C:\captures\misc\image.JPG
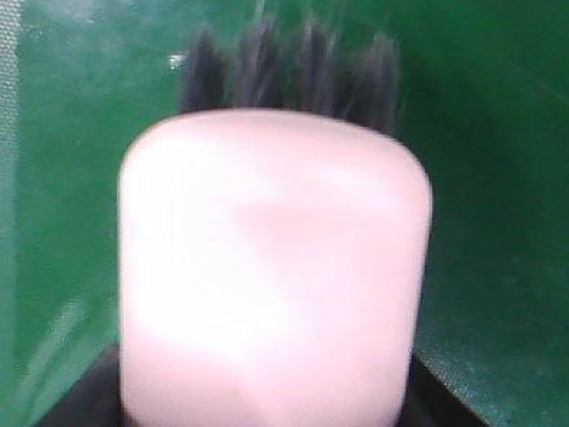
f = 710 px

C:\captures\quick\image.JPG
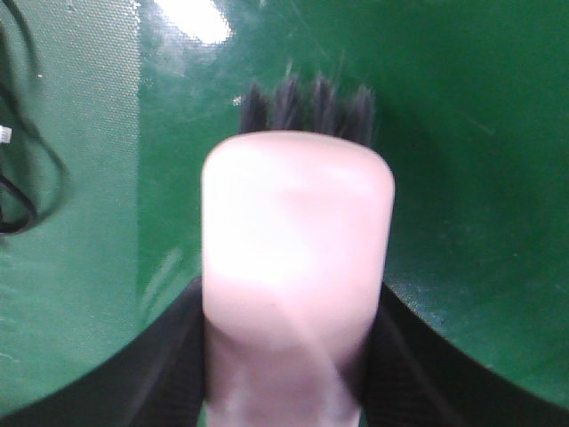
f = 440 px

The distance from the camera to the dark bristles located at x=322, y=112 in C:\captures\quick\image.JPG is 16.1 cm.
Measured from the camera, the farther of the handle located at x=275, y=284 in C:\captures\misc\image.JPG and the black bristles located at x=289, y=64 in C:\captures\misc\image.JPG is the black bristles.
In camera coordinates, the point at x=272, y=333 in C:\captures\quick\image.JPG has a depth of 10.2 cm.
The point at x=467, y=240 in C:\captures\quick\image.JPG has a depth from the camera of 18.8 cm.
